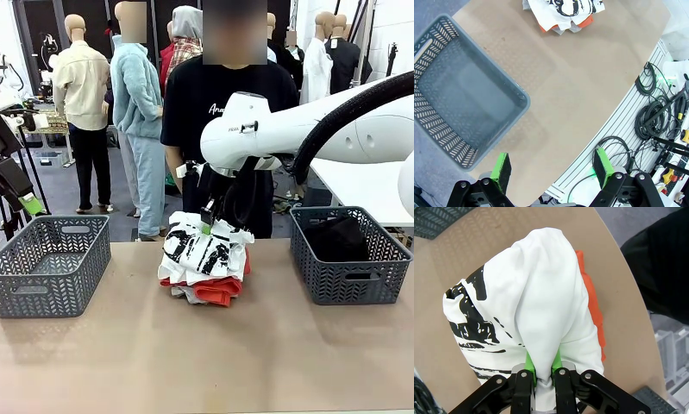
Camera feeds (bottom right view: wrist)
<question>How much distance lies between point (653, 399) and the white black-printed cotton T-shirt seen at (529, 292), point to point? (in cm)</question>
<answer>About 34.2 centimetres</answer>
<question>The white black-printed cotton T-shirt seen at (529, 292) vs point (621, 272): is the first one nearer the camera? (yes/no)</question>
<answer>Yes</answer>
<question>distance camera point (653, 399)
(in cm)</question>
<answer>About 25.4 centimetres</answer>
<question>the depth at point (628, 385)? (in cm)</question>
<answer>About 31.0 centimetres</answer>
<question>How far is point (649, 327) from me, looking through this camera? (in cm)</question>
<answer>About 29.3 centimetres</answer>
<question>How far does point (617, 357) lie from the point of view of this shot? (in cm)</question>
<answer>About 30.0 centimetres</answer>
<question>Check: point (633, 325) nearer than 20 centimetres to camera? (yes/no)</question>
<answer>No</answer>
